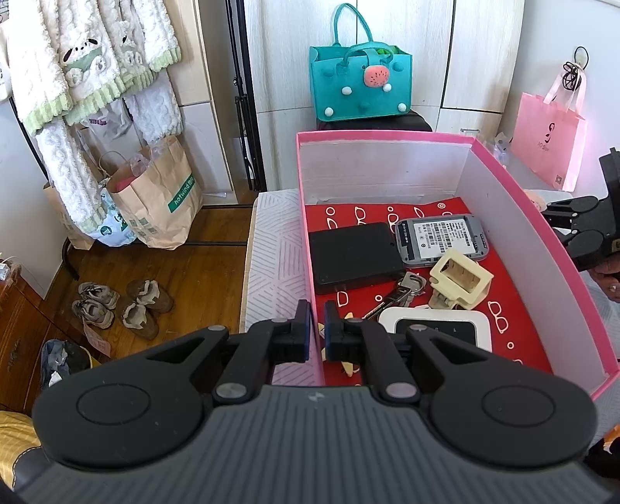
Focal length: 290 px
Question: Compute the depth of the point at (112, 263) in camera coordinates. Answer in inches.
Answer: 45.1 inches

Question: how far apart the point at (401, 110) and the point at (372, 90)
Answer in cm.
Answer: 12.6 centimeters

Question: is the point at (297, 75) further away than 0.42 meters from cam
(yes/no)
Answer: yes

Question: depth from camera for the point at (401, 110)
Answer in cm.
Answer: 82.7 centimeters

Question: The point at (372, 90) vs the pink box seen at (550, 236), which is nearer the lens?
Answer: the pink box seen at (550, 236)

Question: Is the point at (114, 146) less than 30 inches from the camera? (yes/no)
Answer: no

